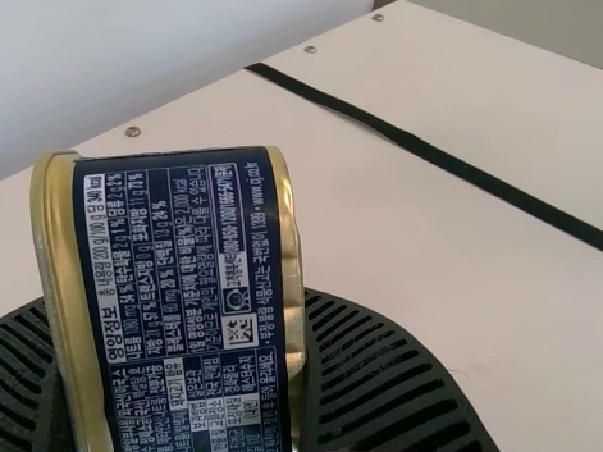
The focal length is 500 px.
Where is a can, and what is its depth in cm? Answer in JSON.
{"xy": [168, 252], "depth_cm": 9.2}
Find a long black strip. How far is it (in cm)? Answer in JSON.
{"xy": [403, 138], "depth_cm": 46.3}
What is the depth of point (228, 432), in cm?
10.1
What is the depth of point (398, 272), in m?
0.360
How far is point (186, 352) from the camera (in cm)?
9.6
